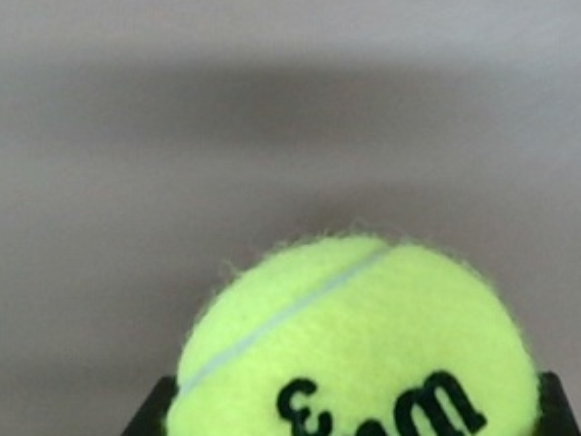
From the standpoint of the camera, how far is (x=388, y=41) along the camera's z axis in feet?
0.850

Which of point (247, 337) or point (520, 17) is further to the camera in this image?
point (520, 17)

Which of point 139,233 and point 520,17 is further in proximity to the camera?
point 139,233

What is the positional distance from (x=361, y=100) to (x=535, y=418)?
0.149 meters

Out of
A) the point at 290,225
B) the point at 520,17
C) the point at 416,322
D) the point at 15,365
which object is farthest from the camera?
the point at 15,365

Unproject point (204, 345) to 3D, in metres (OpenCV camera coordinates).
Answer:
(-0.014, 0.021, 0.142)

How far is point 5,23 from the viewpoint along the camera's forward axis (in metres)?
0.280

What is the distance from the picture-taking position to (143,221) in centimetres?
28.2

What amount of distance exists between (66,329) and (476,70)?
16.7cm

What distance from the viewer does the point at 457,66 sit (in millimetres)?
257

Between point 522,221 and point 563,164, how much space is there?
2.4cm

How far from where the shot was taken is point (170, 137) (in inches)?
10.88

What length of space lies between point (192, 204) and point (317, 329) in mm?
155

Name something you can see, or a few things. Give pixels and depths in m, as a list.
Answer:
- ball [357,414]: 0.125 m

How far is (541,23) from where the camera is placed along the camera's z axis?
0.819 feet

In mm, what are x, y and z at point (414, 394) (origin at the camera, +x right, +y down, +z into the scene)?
(20, 27, 125)

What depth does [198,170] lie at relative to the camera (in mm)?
277

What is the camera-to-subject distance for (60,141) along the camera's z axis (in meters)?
0.283
